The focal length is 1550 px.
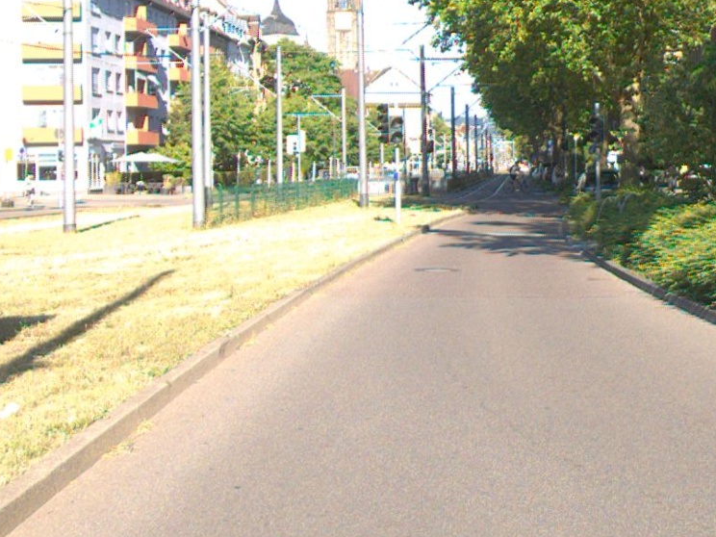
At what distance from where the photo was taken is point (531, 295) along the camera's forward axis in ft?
67.9

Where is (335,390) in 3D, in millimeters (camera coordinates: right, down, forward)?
(-155, 840, 11500)

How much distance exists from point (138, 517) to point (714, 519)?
8.45 ft

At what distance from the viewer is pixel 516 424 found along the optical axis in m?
9.60

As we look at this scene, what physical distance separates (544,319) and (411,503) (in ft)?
32.5

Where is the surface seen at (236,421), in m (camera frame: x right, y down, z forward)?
(-0.75, 0.91, 10.02)

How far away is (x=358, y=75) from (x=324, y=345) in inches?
1924

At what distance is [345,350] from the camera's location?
14058 millimetres

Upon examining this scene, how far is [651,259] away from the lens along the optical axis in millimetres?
23042

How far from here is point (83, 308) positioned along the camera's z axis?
65.1ft

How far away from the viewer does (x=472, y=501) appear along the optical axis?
734 centimetres

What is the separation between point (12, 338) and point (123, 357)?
2899 mm

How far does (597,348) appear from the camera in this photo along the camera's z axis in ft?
45.8

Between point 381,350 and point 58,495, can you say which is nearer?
point 58,495

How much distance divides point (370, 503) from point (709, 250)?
1028 cm

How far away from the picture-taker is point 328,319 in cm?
1740

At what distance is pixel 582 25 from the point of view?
50.0 meters

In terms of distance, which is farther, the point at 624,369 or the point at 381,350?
the point at 381,350

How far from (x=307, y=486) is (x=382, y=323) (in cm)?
894

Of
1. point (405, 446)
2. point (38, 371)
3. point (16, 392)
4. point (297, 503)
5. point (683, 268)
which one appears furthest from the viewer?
point (683, 268)

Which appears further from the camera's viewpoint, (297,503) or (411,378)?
(411,378)

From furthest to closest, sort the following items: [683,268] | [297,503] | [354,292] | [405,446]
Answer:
[354,292]
[683,268]
[405,446]
[297,503]

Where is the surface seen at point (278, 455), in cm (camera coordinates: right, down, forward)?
(-43, 98, 878)
